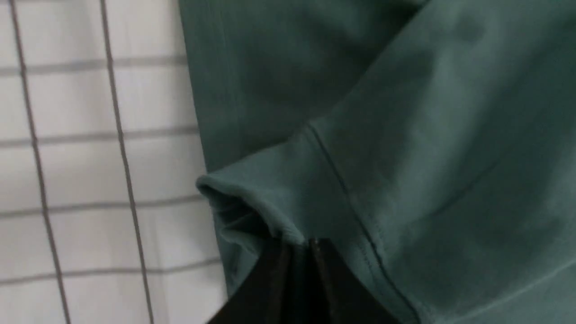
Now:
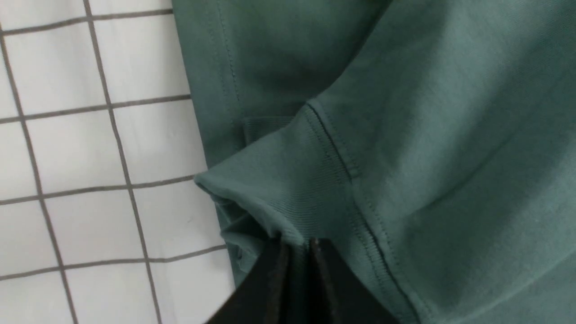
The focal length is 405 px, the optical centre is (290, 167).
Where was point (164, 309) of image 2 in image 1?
[155, 317]
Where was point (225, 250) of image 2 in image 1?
[219, 265]
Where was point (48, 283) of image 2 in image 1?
[47, 290]
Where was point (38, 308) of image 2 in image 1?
[35, 314]
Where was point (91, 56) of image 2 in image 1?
[106, 86]
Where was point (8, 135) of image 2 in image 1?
[20, 152]
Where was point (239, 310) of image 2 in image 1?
on the gripper
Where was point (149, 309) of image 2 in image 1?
[142, 317]
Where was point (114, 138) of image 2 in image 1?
[121, 160]
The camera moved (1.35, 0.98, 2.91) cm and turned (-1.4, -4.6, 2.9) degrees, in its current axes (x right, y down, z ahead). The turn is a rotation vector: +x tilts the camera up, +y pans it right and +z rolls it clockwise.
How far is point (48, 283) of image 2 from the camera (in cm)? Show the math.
In image 1: (47, 290)
Lens distortion: small
Corrected for the turn = (47, 290) rotated by (1.4, 4.6, -2.9) degrees = (97, 285)
Parallax in x = 97 - 48 = 49 px
Pixels from centre = 97 - 290 = -193 px
Depth = (focal length × move right - pixels from centre × move ahead) / parallax = (405 × 1.35 - (-193) × 2.91) / 49 = (546.75 - (-561.63)) / 49 = 1108.38 / 49 = 22.6 cm
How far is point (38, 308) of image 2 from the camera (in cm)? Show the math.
In image 1: (35, 314)
Lens distortion: small
Corrected for the turn = (35, 314) rotated by (1.4, 4.6, -2.9) degrees = (87, 308)
Parallax in x = 87 - 38 = 49 px
Pixels from centre = 87 - 290 = -203 px
Depth = (focal length × move right - pixels from centre × move ahead) / parallax = (405 × 1.35 - (-203) × 2.91) / 49 = (546.75 - (-590.73)) / 49 = 1137.48 / 49 = 23.2 cm
